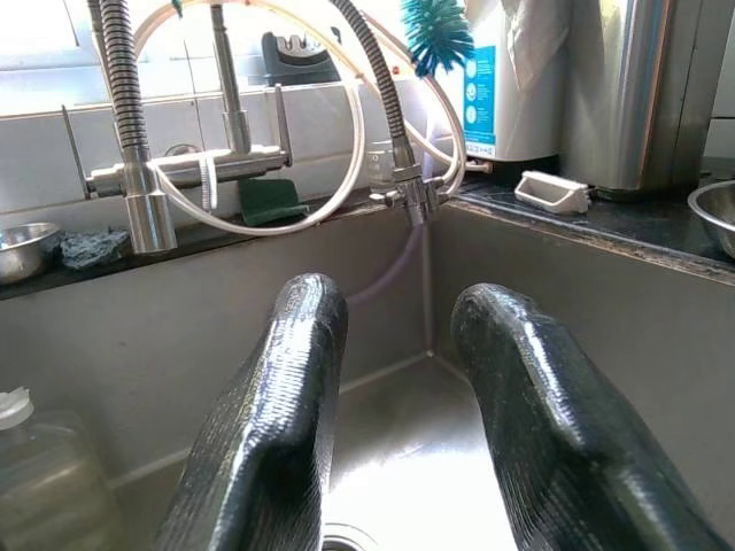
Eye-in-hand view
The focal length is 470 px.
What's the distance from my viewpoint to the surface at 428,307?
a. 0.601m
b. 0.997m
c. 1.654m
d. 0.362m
a. 0.601m

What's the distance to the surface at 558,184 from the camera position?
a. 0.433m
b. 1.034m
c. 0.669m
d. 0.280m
a. 0.433m

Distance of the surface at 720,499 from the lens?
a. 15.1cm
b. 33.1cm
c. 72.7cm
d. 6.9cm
b. 33.1cm

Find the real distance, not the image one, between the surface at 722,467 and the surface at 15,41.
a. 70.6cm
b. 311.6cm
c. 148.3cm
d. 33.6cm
a. 70.6cm

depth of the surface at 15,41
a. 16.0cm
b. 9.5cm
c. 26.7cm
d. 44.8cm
d. 44.8cm

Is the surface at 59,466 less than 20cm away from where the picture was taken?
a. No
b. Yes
a. No

